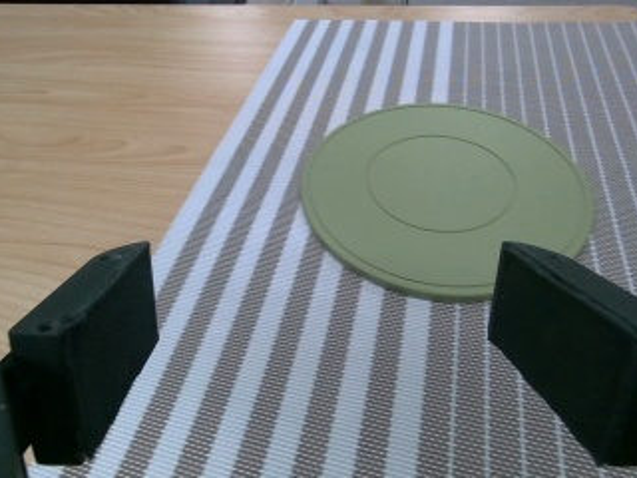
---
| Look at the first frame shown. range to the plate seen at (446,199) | 249 mm. |
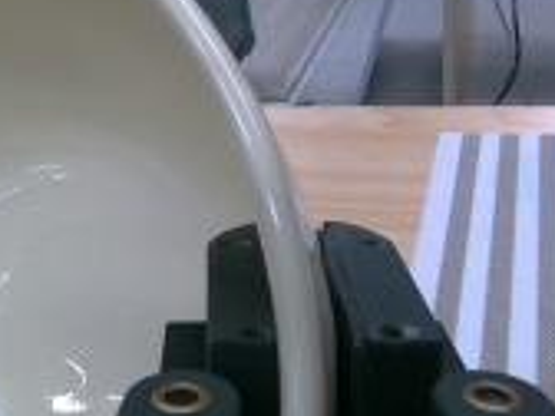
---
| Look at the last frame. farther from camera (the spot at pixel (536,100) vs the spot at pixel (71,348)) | The spot at pixel (536,100). |
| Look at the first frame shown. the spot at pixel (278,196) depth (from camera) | 264 mm. |
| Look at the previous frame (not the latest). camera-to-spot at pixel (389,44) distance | 380 mm. |
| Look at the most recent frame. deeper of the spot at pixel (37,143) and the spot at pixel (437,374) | The spot at pixel (37,143). |
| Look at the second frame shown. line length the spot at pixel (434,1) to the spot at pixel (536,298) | 1977 mm. |
